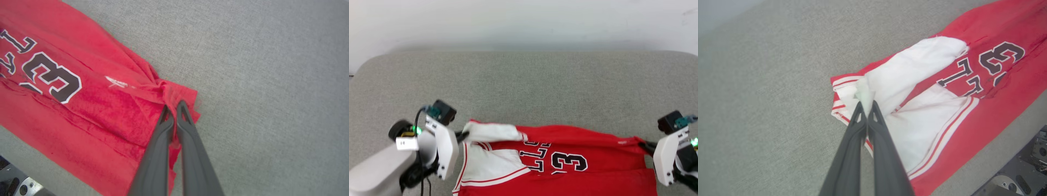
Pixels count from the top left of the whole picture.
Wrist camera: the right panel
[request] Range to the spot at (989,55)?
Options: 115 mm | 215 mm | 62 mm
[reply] 215 mm
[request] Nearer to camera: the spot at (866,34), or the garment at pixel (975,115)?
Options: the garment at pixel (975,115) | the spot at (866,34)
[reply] the garment at pixel (975,115)
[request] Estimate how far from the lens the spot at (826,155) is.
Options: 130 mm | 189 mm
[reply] 189 mm
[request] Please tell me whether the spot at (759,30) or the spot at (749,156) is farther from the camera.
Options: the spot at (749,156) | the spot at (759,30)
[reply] the spot at (759,30)
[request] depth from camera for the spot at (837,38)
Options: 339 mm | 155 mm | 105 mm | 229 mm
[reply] 229 mm
